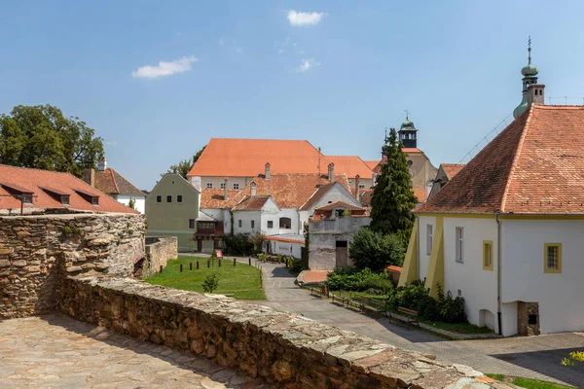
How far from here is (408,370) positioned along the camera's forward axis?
15.6 feet

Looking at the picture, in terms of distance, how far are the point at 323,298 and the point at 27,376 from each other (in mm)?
22765

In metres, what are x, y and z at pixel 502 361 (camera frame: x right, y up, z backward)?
(6.13, -4.86, -15.48)

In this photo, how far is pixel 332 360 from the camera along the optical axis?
17.2 feet

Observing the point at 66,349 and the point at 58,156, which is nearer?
the point at 66,349

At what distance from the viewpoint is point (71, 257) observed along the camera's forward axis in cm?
1053

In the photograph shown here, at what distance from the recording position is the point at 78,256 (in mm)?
10672

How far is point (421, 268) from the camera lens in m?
27.2

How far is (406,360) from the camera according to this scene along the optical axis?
16.5ft

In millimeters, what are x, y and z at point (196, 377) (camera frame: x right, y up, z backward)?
(-1169, -2238, -6488)

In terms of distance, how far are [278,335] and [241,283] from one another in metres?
27.1

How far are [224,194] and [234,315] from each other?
6185 cm

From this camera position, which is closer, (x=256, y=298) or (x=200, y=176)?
(x=256, y=298)

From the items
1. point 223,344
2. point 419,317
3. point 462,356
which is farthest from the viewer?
point 419,317

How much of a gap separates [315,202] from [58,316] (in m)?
48.6

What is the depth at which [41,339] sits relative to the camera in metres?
8.65

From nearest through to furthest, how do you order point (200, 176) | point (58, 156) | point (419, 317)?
1. point (419, 317)
2. point (58, 156)
3. point (200, 176)

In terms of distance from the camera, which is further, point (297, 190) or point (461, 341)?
point (297, 190)

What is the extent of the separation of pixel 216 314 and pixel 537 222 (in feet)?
50.8

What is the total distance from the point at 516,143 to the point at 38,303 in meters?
18.8

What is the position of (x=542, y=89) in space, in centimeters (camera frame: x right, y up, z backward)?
(1269, 530, -2694)

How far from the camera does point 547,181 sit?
65.6 feet

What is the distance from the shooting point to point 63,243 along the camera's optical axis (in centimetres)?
1049
